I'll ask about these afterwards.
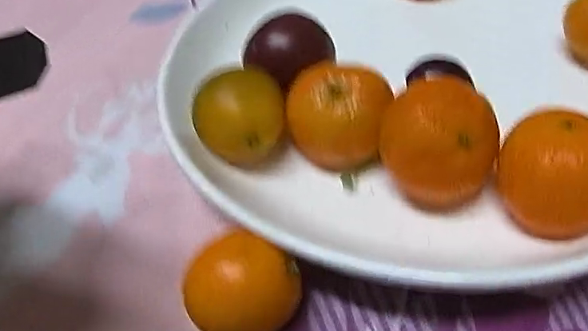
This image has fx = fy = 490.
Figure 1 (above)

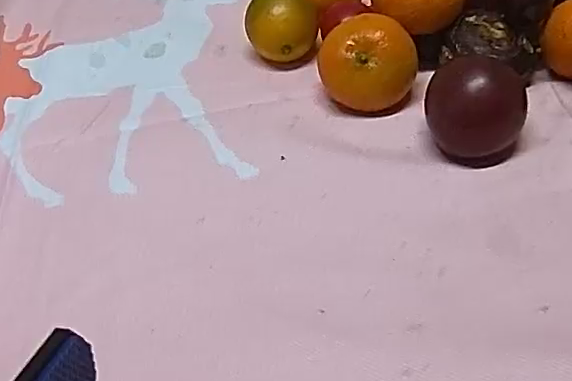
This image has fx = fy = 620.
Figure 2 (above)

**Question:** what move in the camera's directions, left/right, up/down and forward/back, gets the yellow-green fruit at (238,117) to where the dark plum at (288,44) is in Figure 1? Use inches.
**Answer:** Right: 0.7 in, then up: 1.4 in, then forward: 0.7 in.

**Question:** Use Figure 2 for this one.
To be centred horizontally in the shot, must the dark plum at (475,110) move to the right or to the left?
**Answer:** Left.

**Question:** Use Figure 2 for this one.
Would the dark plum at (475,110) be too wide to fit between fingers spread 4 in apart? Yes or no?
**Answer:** No.

